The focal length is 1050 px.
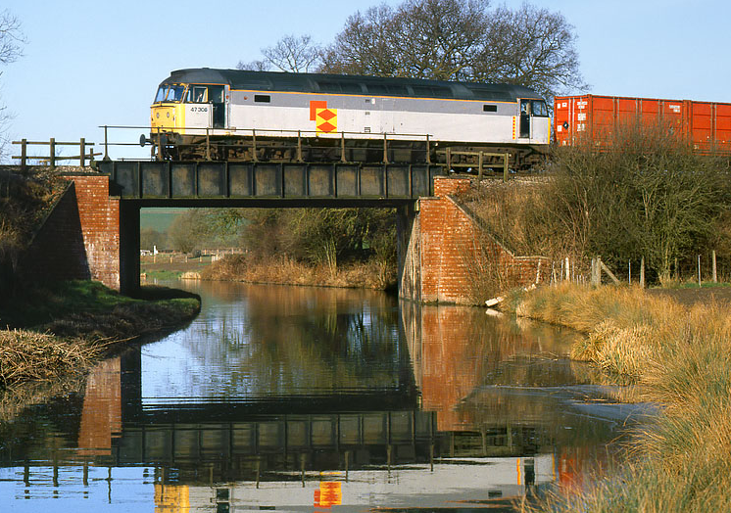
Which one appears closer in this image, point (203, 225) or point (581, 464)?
point (581, 464)

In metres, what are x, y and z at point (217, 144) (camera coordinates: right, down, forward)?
(-5.22, -3.97, 37.33)

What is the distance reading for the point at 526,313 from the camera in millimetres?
30805

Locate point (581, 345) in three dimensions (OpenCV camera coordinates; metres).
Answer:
(4.32, 1.78, 20.80)

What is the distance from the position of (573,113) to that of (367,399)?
29306 millimetres

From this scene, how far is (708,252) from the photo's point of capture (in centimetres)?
3349

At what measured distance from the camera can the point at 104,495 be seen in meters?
10.7

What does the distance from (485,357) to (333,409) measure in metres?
6.48

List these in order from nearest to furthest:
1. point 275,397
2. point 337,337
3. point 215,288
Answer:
point 275,397
point 337,337
point 215,288

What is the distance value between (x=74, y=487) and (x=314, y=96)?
29355mm

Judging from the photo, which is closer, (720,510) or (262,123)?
(720,510)

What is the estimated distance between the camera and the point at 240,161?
36825mm

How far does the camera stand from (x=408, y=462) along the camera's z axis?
11.8m

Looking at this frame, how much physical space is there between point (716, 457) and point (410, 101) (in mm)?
33551

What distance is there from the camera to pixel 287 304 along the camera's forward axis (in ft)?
134

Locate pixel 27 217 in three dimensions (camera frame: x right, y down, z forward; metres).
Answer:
(-10.56, -1.24, 33.78)

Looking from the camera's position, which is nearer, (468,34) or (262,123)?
(262,123)

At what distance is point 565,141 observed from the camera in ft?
134

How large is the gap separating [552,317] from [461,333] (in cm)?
297

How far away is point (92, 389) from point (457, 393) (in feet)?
20.7

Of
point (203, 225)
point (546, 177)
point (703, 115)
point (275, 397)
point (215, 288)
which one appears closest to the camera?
point (275, 397)

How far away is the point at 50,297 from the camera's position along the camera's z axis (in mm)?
29345

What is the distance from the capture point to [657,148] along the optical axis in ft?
106
